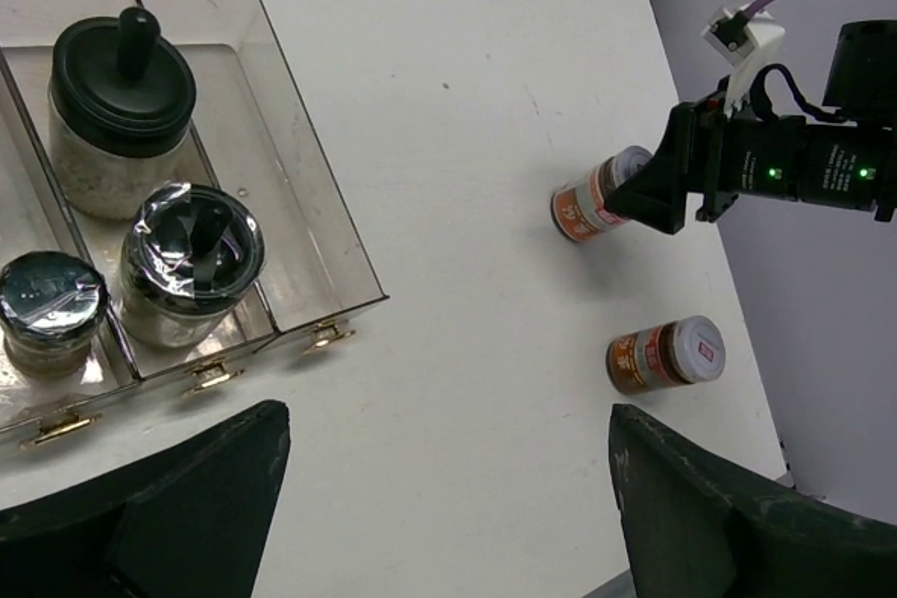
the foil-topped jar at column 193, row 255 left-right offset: Left 0.127 meters
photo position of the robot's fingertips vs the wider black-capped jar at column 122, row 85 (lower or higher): Lower
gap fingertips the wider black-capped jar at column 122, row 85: 0.249 meters
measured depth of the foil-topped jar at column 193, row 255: 0.284 meters
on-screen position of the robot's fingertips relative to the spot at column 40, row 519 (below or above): Above
